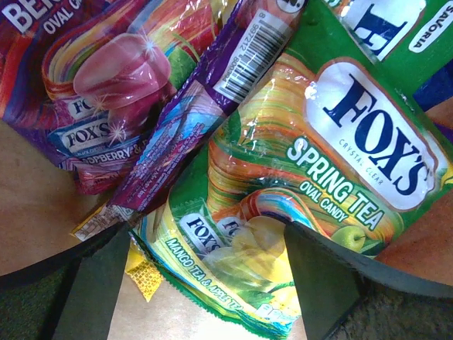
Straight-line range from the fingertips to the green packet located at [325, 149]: 66 millimeters.
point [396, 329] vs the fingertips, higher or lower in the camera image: Lower.
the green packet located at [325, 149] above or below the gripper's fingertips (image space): Above.
